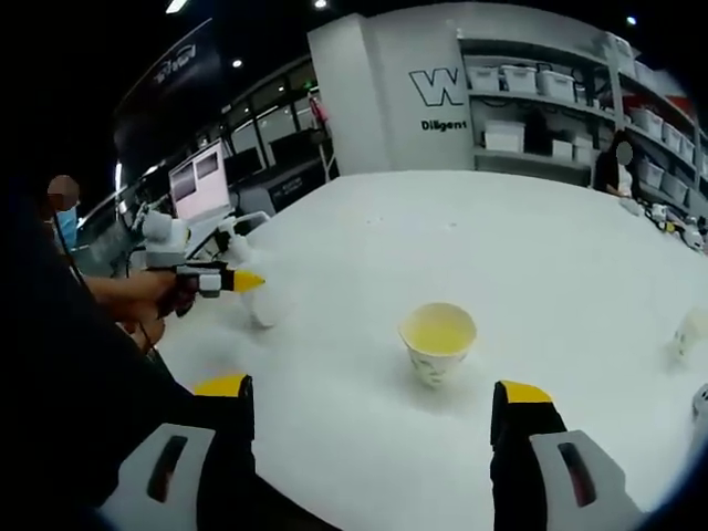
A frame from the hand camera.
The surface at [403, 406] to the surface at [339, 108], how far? 3.02m
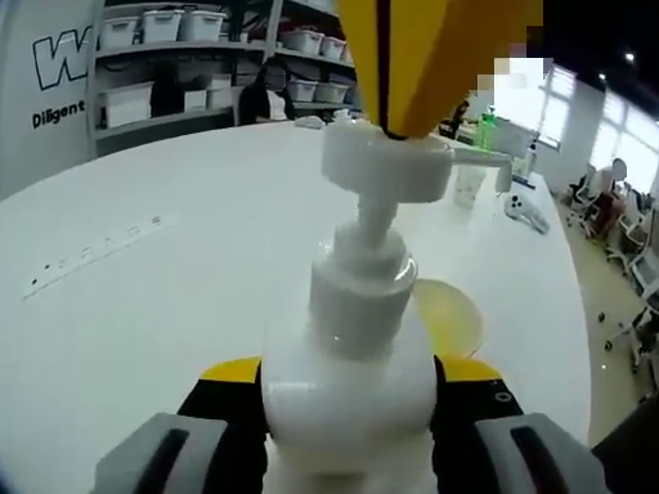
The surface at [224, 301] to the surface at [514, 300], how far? 0.36m
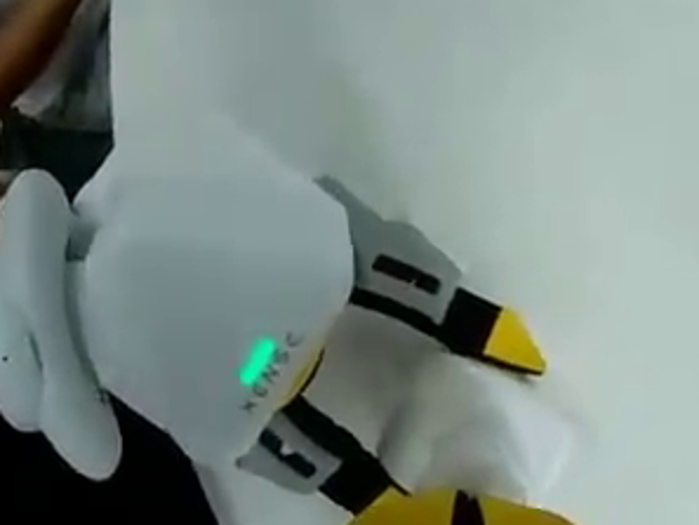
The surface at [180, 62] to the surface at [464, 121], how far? 0.25m
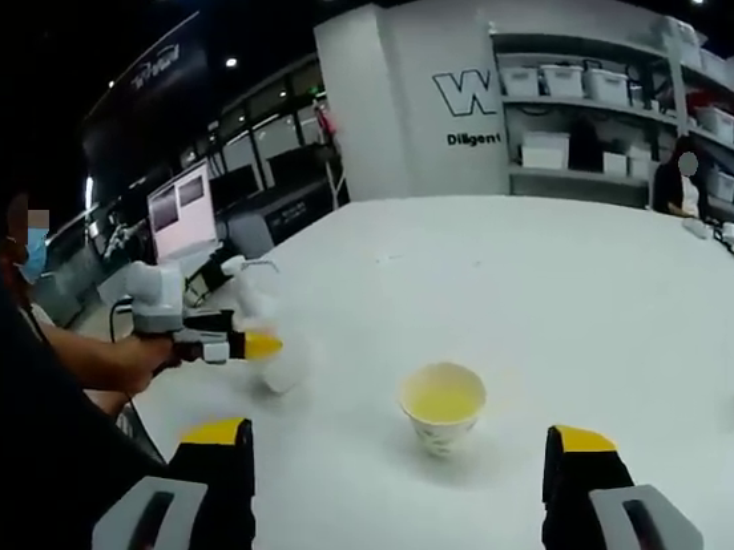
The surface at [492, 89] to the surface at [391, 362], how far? 2.79m
